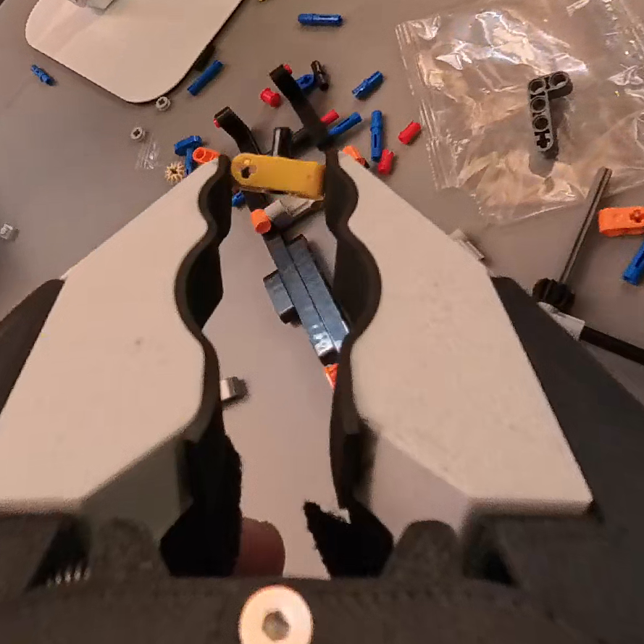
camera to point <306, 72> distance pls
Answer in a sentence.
The camera is 277 mm from point <306, 72>.
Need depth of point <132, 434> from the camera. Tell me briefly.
About 71 mm.
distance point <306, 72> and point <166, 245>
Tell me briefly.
~212 mm
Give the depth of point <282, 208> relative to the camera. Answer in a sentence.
That's 245 mm.
